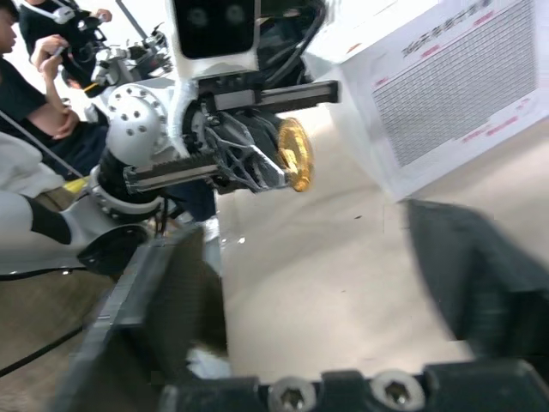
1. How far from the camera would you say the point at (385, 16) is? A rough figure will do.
Roughly 27cm.
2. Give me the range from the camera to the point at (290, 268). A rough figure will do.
Roughly 33cm.
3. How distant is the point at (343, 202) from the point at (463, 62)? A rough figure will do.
Roughly 17cm.
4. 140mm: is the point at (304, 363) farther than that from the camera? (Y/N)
Y.
